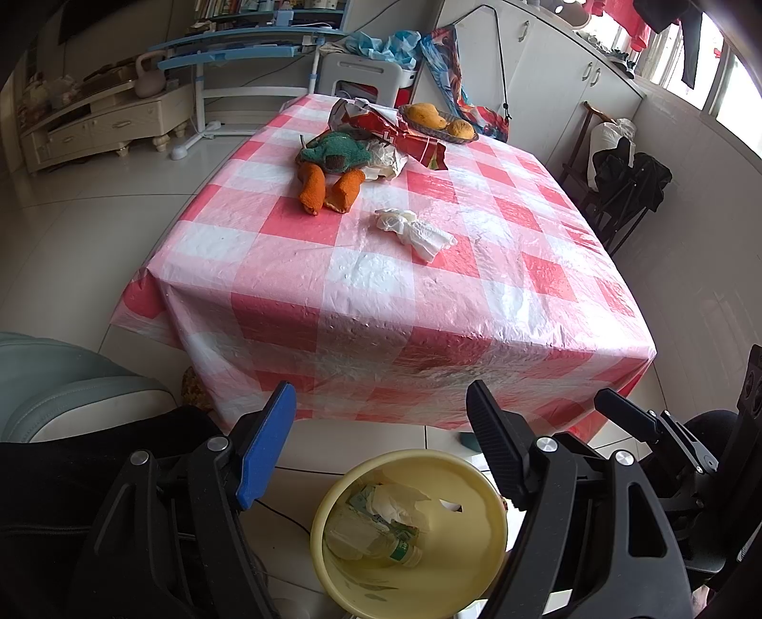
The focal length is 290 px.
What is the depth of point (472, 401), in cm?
10.9
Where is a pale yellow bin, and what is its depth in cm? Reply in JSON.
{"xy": [410, 534], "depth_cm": 37.4}
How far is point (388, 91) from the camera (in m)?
0.954
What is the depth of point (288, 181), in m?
0.241
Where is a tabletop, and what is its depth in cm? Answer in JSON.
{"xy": [381, 295], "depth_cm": 18.1}
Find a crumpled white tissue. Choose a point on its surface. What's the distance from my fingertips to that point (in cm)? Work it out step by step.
Where the fingertips would meet: pixel (378, 385), depth ≈ 13.1 cm
Crumpled white tissue: pixel (415, 229), depth ≈ 20.8 cm
Ahead = object depth - fingertip depth = 20.8 - 13.1 = 7.7 cm
Right of the fingertips ≈ 2.6 cm
Down from the fingertips ≈ -9.3 cm
Straight-line distance = √(ahead² + right² + down²) = √(7.7² + 2.6² + (-9.3)²) = 12.4 cm
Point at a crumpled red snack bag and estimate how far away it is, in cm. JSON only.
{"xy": [396, 131], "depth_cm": 24.3}
